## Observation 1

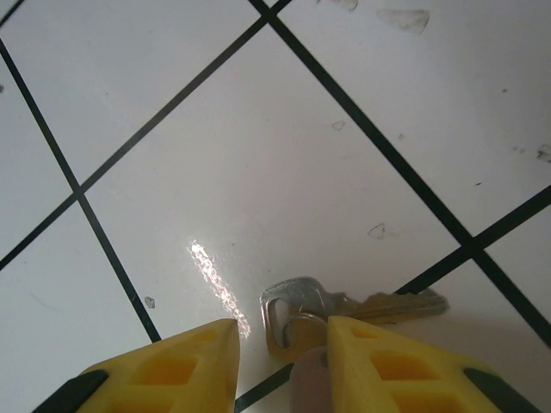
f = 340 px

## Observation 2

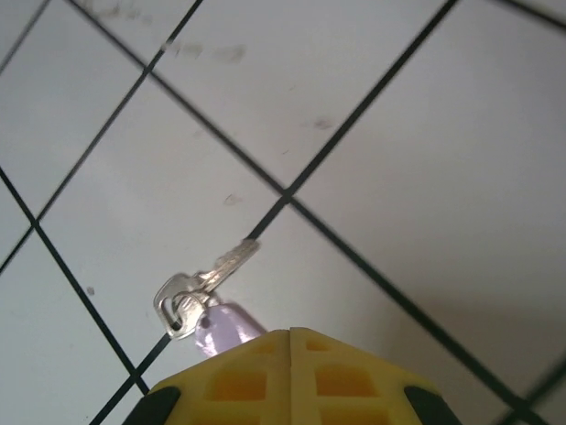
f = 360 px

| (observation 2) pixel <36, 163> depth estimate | 19.5 centimetres. |
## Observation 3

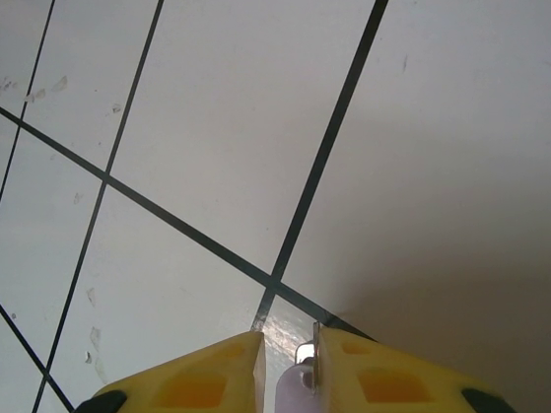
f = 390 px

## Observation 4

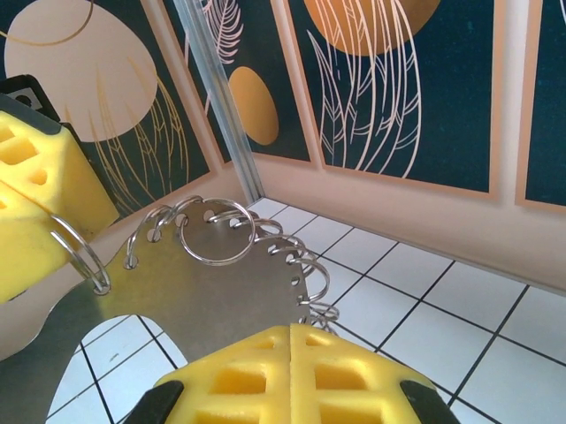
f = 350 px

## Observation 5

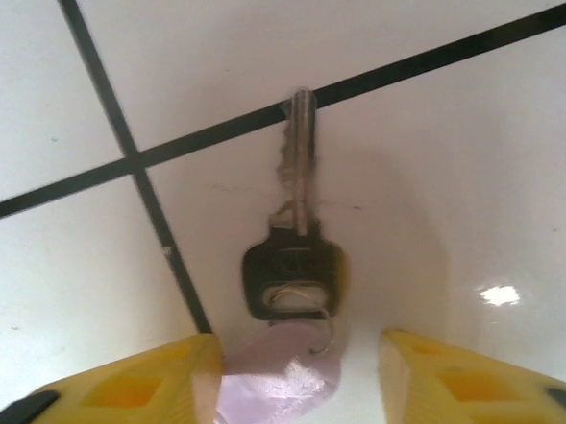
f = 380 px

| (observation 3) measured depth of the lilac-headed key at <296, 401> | 10.7 centimetres. |
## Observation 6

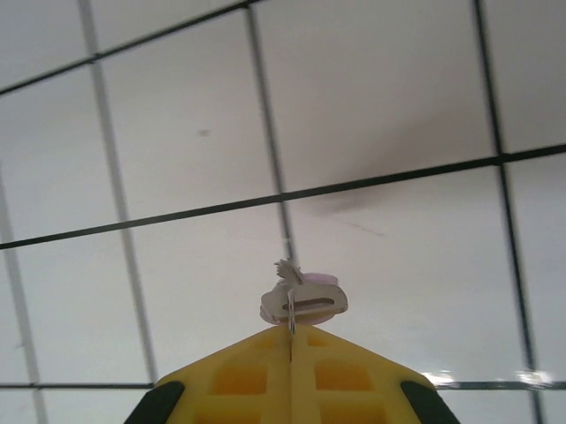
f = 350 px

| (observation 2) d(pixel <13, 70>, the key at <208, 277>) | 18.5 centimetres. |
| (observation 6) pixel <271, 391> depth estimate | 6.0 centimetres. |
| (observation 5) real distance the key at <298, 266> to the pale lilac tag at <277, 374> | 3.0 centimetres. |
